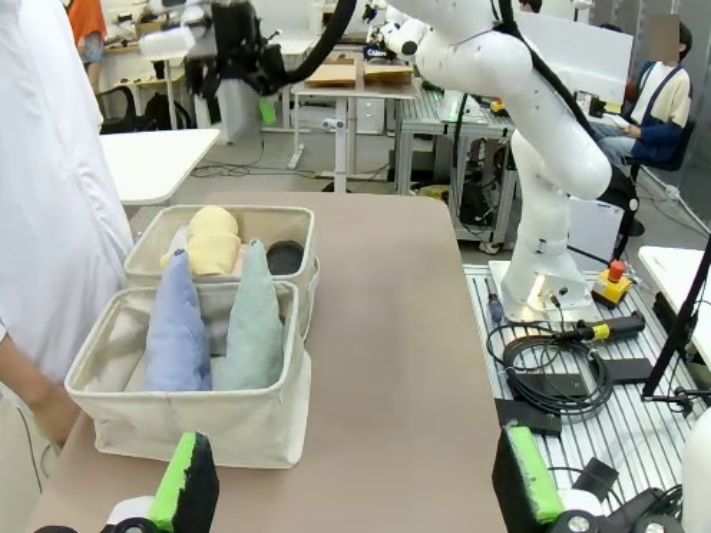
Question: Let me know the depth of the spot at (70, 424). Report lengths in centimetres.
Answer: 76.0 centimetres

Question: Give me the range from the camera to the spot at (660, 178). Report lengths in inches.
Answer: 155.2 inches

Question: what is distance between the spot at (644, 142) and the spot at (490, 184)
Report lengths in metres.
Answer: 0.991 metres

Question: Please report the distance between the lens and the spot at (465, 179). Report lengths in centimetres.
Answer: 279.6 centimetres

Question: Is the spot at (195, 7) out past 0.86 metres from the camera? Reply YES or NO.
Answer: NO

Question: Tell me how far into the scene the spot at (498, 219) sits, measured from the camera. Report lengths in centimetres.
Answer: 266.9 centimetres

